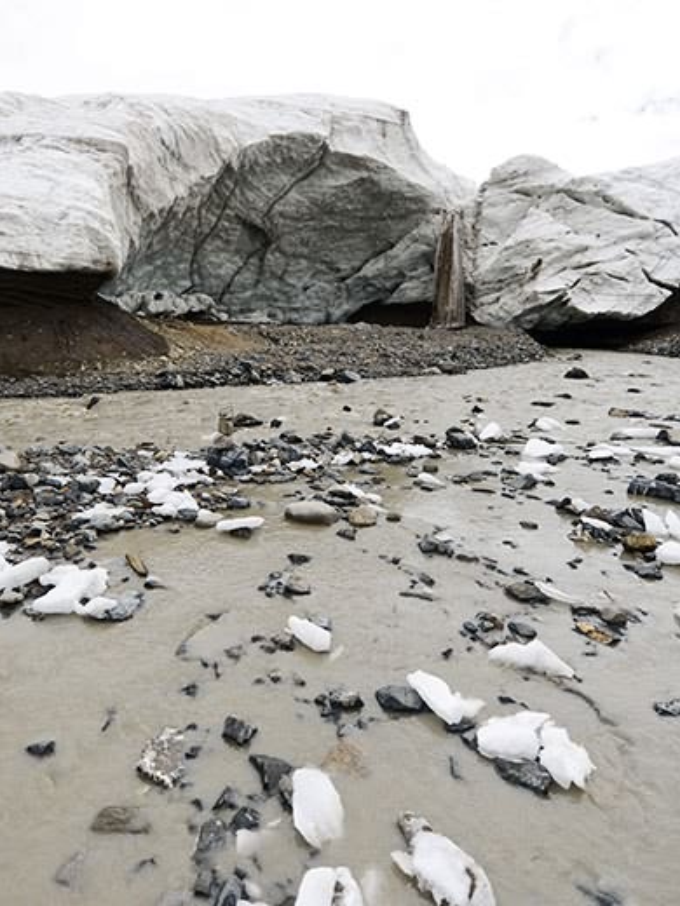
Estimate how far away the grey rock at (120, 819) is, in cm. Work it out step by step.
Endpoints: (91, 823), (151, 823)
Physical size ≈ 15.6 cm
Size in the image = 151 − 91 = 60 px
Focal length ≈ 550 px
Distance = focal length × physical size ÷ size in the image = 550 × 15.6 ÷ 60 = 143.0 cm
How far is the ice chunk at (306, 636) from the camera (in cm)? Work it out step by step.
Endpoints: (286, 623), (332, 647)
Physical size ≈ 20.8 cm
Size in the image = √((332 − 286)² + (647 − 623)²) = 52 px
Distance = focal length × physical size ÷ size in the image = 550 × 20.8 ÷ 52 = 220.0 cm
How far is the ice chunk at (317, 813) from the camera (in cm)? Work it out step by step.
Endpoints: (311, 767), (320, 849)
Physical size ≈ 21.4 cm
Size in the image = √((320 − 311)² + (849 − 767)²) = 82 px
Distance = focal length × physical size ÷ size in the image = 550 × 21.4 ÷ 82 = 143.5 cm
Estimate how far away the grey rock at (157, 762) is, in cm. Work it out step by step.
Endpoints: (166, 727), (166, 789)
Physical size ≈ 18.4 cm
Size in the image = 789 − 727 = 62 px
Distance = focal length × physical size ÷ size in the image = 550 × 18.4 ÷ 62 = 163.2 cm
